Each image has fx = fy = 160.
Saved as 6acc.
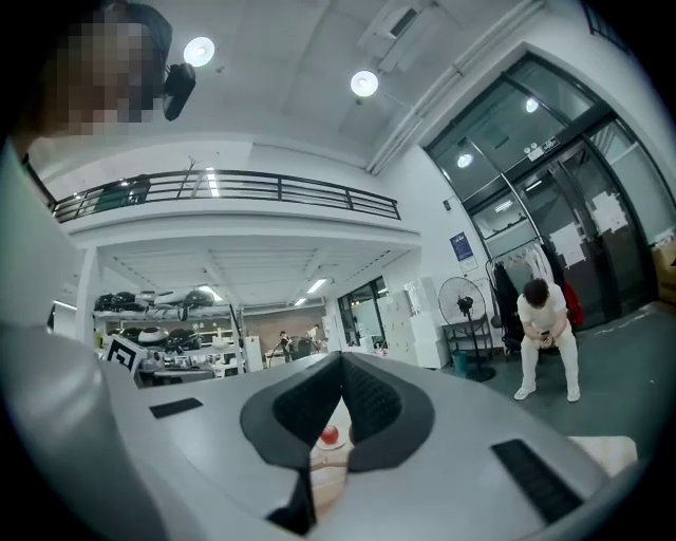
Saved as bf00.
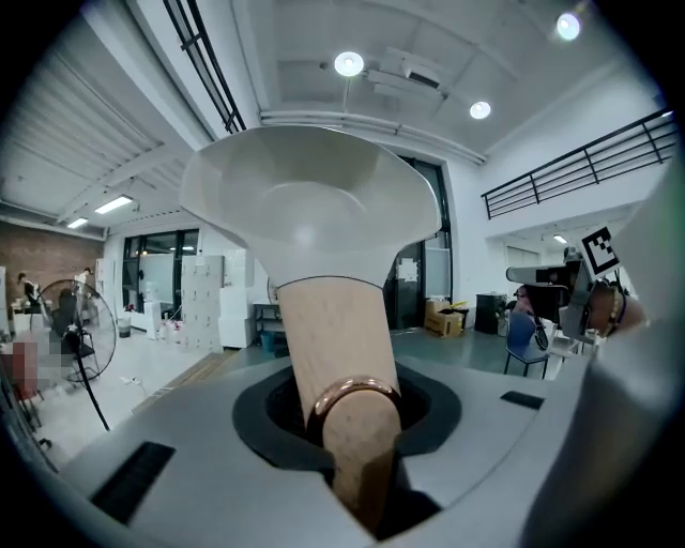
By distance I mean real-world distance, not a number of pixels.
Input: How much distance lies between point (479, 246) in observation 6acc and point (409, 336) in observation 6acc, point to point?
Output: ~2.25 m
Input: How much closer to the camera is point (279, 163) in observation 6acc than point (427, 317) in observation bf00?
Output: 0.83 m
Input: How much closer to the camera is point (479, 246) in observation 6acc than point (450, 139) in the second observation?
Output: 1.30 m
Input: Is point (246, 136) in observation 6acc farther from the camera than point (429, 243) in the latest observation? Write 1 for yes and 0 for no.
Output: 0
